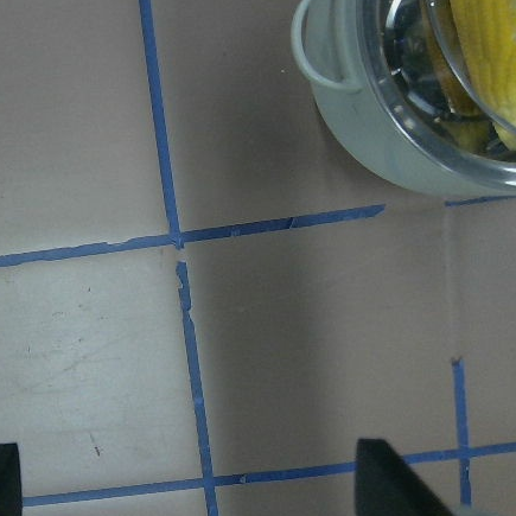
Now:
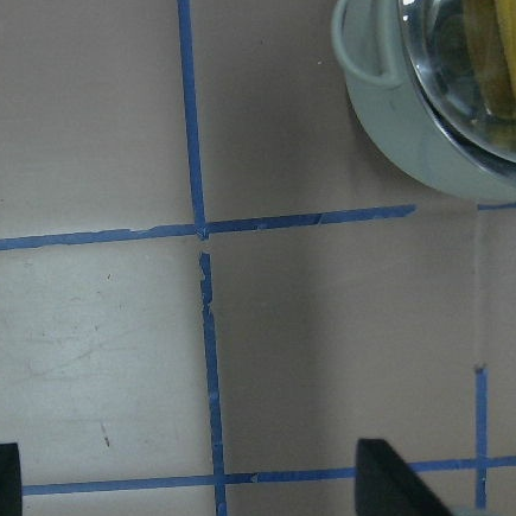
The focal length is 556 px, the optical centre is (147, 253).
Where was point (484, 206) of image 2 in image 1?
[452, 203]
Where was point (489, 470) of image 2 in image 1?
[471, 459]
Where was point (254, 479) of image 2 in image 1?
[243, 480]
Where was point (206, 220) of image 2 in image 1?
[181, 229]
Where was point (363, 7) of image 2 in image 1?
[318, 18]
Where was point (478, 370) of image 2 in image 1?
[455, 363]
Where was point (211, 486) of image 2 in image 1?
[201, 489]
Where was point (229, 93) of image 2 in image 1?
[197, 105]
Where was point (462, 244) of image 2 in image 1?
[433, 241]
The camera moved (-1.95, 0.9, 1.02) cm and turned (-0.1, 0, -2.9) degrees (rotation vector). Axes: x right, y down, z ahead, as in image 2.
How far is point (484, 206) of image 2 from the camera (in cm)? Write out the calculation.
Same point in image 1: (452, 203)
Lens distortion: small
Corrected for the turn = (452, 203) rotated by (0.1, 0, 2.9) degrees = (454, 218)
Shift in x = 454 - 484 = -30 px
Pixels from centre = 454 - 147 = 307 px
Depth = (focal length * move right - pixels from centre * move ahead) / shift = (556 * (-1.95) - 307 * 1.02) / (-30) = (-1084.2 - 313.14) / (-30) = -1397.34 / (-30) = 46.6 cm
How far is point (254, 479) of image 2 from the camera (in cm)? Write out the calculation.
Same point in image 1: (243, 480)
Lens distortion: small
Corrected for the turn = (243, 480) rotated by (0.1, 0, 2.9) degrees = (231, 483)
Shift in x = 231 - 254 = -23 px
Pixels from centre = 231 - 147 = 84 px
Depth = (focal length * move right - pixels from centre * move ahead) / shift = (556 * (-1.95) - 84 * 1.02) / (-23) = (-1084.2 - 85.68) / (-23) = -1169.88 / (-23) = 50.9 cm
